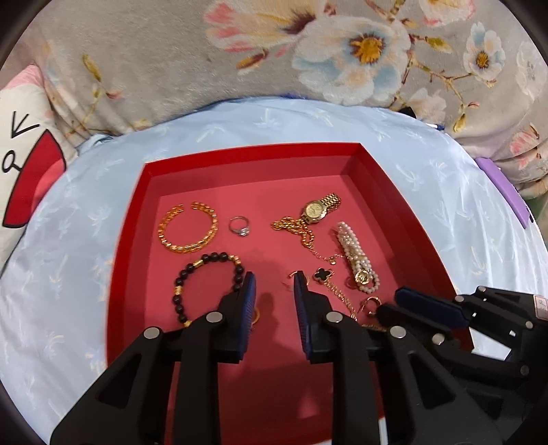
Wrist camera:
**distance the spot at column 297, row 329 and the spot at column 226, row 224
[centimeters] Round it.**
12 cm

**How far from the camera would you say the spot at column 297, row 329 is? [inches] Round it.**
6 in

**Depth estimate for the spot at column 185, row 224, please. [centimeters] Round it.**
19 cm

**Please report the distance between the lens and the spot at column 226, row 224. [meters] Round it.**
0.20 m

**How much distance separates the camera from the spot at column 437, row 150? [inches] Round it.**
11 in

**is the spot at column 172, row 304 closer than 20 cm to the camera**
yes

